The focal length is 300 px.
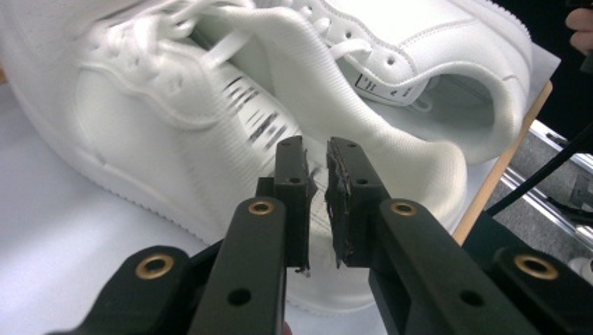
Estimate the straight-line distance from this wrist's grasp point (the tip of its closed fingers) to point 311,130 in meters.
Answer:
0.047

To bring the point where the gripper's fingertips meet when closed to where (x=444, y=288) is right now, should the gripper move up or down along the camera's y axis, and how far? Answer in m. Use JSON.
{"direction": "down", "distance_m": 0.026}

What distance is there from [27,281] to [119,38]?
12.4cm

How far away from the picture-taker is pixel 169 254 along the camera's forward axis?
0.063 meters

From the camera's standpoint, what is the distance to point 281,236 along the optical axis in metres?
0.068

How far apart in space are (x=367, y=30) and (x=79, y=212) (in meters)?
0.196

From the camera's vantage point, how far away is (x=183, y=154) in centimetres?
13.8

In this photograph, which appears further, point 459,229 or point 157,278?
point 459,229

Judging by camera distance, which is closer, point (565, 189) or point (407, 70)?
point (407, 70)

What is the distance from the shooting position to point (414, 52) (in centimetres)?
17.8

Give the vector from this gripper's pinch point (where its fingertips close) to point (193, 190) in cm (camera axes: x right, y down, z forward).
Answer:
(-5.2, 1.5, 3.2)

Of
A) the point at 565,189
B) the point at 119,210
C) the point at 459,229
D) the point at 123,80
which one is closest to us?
the point at 123,80

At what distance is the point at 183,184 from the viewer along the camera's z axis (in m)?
0.144

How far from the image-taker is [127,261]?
61 mm

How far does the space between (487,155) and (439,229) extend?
17.8 centimetres

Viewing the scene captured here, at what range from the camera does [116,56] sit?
13.2 centimetres

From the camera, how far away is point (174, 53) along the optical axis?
0.433 ft

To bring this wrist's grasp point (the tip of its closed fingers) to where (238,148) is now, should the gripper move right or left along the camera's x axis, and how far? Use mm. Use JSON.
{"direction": "left", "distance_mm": 28}

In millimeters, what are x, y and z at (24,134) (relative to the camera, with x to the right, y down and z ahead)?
(-164, -20, 182)

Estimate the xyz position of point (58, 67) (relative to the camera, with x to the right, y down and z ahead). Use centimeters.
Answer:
(-11.2, -4.7, 14.1)

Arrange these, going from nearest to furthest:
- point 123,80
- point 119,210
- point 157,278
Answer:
1. point 157,278
2. point 123,80
3. point 119,210

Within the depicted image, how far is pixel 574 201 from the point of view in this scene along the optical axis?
1.279 meters

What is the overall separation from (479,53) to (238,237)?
0.640 feet

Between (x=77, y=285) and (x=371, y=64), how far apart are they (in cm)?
19.9

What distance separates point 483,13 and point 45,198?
0.964ft

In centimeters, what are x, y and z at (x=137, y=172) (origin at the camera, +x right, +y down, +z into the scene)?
(-7.8, 0.2, 14.9)

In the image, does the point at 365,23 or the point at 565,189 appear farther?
the point at 565,189
